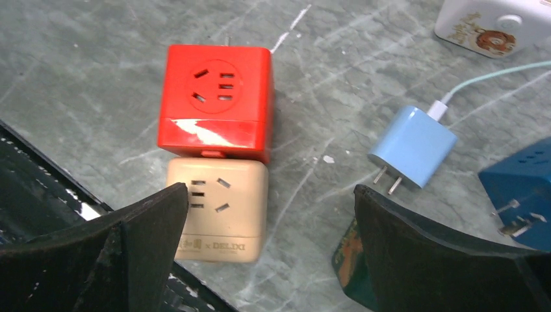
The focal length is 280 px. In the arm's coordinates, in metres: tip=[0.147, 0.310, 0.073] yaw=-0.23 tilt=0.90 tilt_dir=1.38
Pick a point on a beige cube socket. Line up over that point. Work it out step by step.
Beige cube socket: pixel (226, 182)
Going straight down, the gripper lands at: (277, 181)
Gap right in the image ~ -0.025 m
Gap up in the image ~ 0.003 m
Image right, in the arm's axes = (cos(yaw), sin(yaw)) = (cos(-0.23), sin(-0.23)) = (0.974, -0.228)
Image up, in the arm's axes = (-sin(yaw), cos(yaw)) = (0.228, 0.974)
Move = gap right * image right + gap up * image up = -0.025 * (0.974, -0.228) + 0.003 * (0.228, 0.974) = (-0.024, 0.009) m
Target = tip + move = (0.147, 0.310) + (-0.024, 0.009) = (0.123, 0.319) m
Length of the move = sqrt((-0.024)**2 + 0.009**2) = 0.026 m
Lined up to begin with (within 0.02 m)? 0.026 >= 0.02, so no
